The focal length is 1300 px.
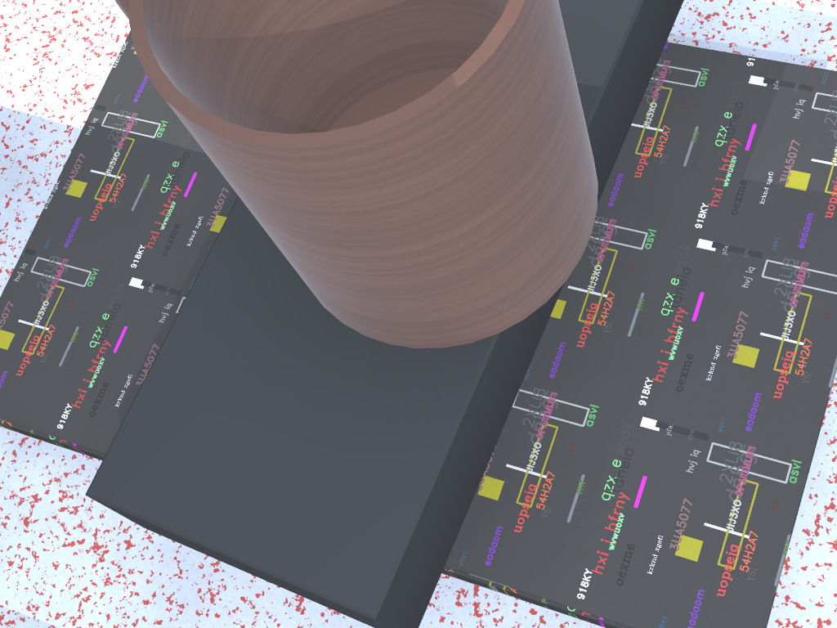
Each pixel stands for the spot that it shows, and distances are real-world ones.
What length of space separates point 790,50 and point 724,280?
8.1 cm

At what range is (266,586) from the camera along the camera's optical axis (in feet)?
1.184

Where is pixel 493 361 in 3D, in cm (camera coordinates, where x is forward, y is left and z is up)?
(32.5, -1.9, -1.2)

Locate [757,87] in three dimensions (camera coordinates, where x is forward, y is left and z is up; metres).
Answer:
(0.374, -0.097, 0.065)

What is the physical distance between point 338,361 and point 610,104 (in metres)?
0.102

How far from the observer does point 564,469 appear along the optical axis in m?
0.344

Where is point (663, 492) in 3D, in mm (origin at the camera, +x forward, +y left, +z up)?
(336, -63, -46)

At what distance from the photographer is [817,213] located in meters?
0.355

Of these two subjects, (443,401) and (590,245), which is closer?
(443,401)

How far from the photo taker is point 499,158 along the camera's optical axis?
0.849 ft

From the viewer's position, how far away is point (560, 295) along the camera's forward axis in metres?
0.363

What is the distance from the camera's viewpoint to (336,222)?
0.262 m

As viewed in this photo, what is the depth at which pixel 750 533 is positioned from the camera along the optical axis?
327 mm

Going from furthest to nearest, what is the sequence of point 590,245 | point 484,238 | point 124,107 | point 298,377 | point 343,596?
1. point 124,107
2. point 590,245
3. point 298,377
4. point 343,596
5. point 484,238

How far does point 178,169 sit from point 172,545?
0.118m

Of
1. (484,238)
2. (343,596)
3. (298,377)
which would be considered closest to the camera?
(484,238)

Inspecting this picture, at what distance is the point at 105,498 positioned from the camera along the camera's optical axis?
1.082 ft

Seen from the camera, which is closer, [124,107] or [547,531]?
[547,531]

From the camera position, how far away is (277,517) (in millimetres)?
317

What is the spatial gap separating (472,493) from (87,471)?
121mm

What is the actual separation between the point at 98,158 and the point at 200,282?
94 mm

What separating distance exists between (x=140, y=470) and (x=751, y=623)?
0.514 feet
